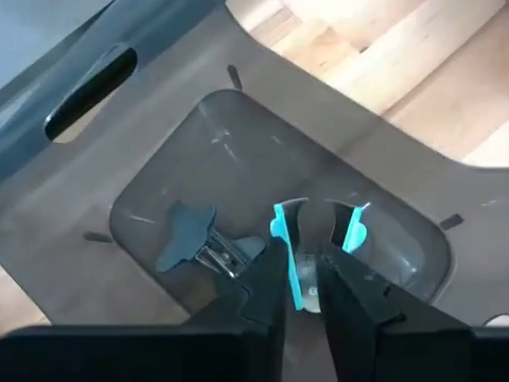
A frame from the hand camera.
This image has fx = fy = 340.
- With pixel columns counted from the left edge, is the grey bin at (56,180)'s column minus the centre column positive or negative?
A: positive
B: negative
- B
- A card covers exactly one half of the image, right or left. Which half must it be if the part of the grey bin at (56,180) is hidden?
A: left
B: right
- A
